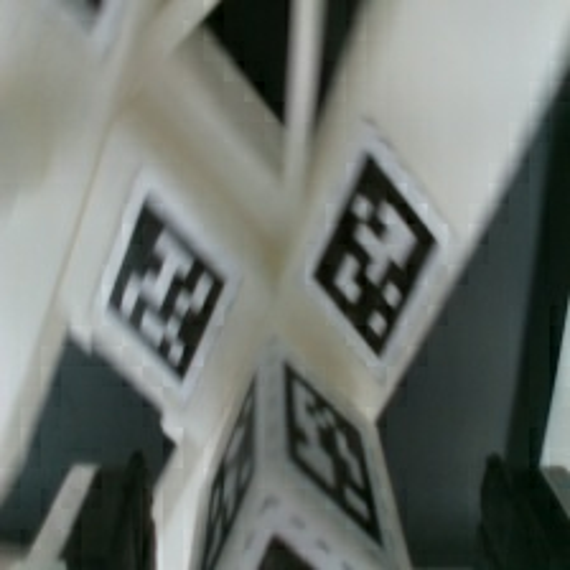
Say the depth of point (367,329).
Roughly 0.090 m

What's the as-the-crow-flies distance from point (232,489) to point (510,67)?
Roughly 0.069 m

Give the depth of point (301,321) relative to the camera.
Roughly 0.090 m

Tell me how far into the scene point (85,449) sits, measured from the camera.
Roughly 0.222 m

